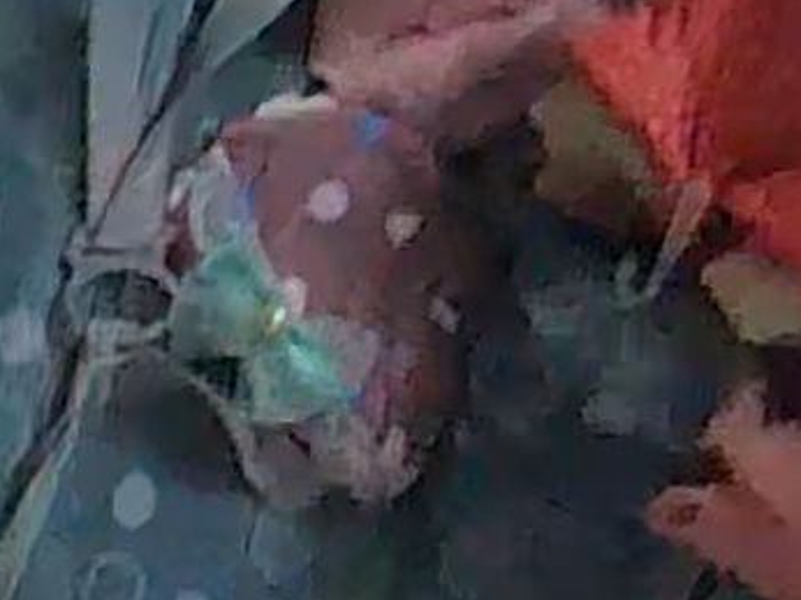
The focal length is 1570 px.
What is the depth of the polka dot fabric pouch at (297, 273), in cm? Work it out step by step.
Opposite edges: (310, 94), (310, 501)
Physical size ≈ 13.9 cm
Size in pixels = 501 - 94 = 407 px
Distance = focal length · physical size / size in pixels = 1570 · 13.9 / 407 = 53.6 cm
